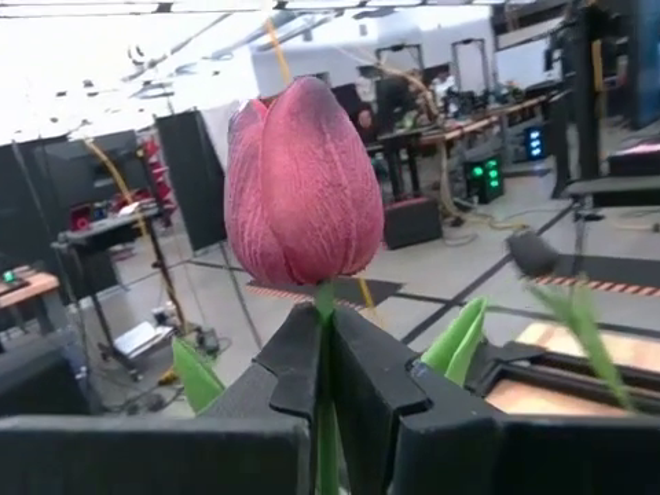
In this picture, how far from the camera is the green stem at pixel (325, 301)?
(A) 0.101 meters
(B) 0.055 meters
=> A
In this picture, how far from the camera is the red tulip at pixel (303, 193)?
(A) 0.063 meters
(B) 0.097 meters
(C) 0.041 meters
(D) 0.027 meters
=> B
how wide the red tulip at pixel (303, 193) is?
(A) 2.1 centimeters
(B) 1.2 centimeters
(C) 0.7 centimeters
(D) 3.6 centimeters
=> D
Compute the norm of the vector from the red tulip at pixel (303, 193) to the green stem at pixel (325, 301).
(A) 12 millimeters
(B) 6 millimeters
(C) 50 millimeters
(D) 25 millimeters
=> D
